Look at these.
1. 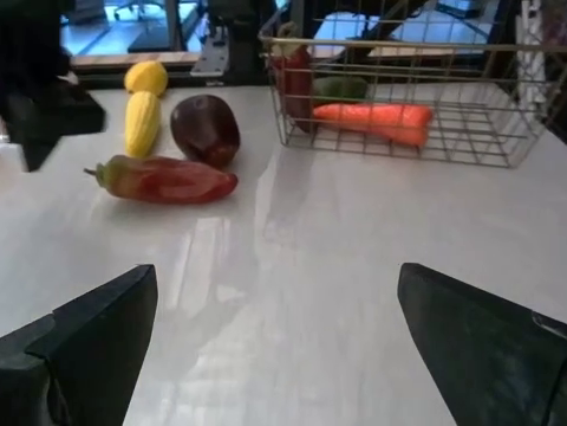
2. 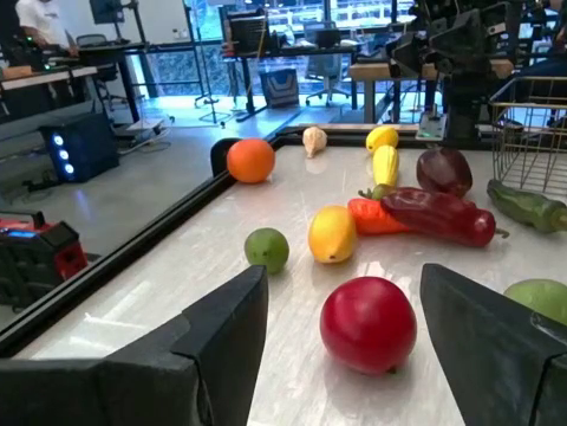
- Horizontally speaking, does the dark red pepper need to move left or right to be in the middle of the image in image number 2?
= left
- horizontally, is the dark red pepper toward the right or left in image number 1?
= left
